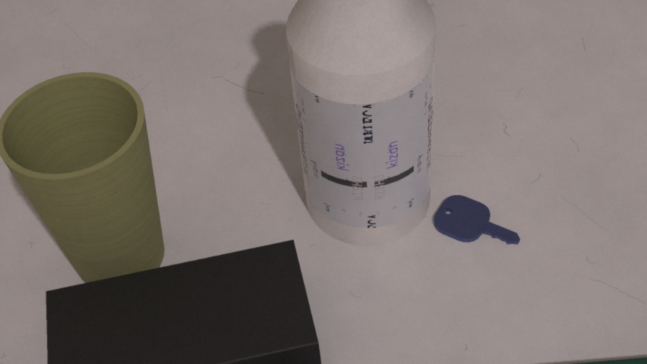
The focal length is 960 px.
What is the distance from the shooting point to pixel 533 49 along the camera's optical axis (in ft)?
1.924

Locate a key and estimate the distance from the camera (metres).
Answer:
(469, 221), 0.499 metres

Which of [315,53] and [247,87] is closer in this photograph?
[315,53]

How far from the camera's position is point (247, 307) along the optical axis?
0.441 meters

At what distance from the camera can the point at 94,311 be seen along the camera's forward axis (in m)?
0.445

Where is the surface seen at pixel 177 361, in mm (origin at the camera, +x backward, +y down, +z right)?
(-424, 80, -65)

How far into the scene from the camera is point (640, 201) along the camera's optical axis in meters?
0.505

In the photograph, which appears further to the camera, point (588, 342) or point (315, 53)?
point (588, 342)

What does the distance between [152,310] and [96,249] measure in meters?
0.041

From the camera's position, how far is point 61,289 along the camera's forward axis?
1.489 feet

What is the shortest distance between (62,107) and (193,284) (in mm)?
105

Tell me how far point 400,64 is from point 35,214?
0.770ft

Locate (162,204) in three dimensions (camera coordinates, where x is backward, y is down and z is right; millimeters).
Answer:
(-524, 12, -88)

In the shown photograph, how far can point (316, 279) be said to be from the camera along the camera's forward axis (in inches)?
19.10

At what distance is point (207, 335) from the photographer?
0.432m

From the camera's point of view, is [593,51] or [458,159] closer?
[458,159]

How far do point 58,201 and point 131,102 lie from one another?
57mm

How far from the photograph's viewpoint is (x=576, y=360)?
0.446 metres

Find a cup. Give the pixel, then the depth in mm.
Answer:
[100, 196], 422 mm
